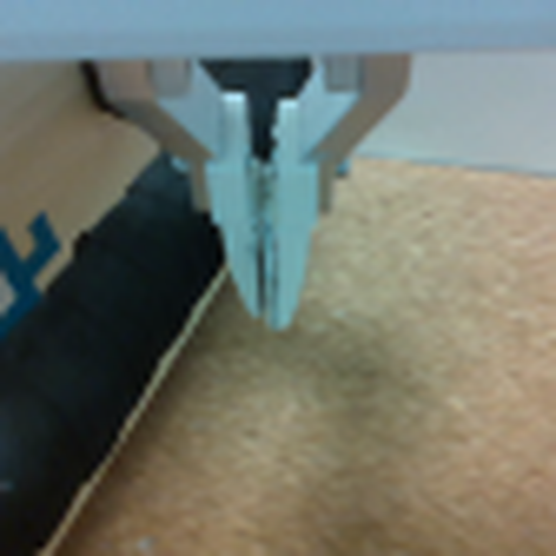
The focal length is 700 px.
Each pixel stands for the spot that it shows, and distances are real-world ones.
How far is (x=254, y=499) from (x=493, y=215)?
0.203 metres

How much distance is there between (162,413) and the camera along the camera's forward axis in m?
0.317

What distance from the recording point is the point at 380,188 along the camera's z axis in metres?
0.408

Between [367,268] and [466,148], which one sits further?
[466,148]

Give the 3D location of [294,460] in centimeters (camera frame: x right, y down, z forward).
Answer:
(0.4, 7.6, 29.3)

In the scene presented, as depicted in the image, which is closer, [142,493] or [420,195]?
[142,493]

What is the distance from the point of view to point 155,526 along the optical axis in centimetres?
28.1

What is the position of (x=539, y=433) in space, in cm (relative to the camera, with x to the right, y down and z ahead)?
(10.5, 6.4, 28.8)

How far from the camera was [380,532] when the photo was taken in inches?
10.52

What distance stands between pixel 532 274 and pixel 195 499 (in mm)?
195

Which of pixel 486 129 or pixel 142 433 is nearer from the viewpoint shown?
pixel 142 433

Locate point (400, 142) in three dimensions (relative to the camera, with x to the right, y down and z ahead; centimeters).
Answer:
(7.2, -8.5, 43.2)

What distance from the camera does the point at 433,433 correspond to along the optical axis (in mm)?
294

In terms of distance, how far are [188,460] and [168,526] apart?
29 mm

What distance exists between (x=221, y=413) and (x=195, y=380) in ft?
0.077

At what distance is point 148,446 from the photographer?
1.002ft

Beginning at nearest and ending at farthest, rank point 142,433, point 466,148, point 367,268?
point 142,433 < point 367,268 < point 466,148

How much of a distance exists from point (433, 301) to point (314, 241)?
0.076 m

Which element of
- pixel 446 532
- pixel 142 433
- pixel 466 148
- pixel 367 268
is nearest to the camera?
pixel 446 532

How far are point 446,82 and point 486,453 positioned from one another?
27.4 cm

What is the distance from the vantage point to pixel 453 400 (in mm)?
304

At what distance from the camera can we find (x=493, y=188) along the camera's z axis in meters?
0.397

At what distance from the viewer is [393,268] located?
36.3 cm
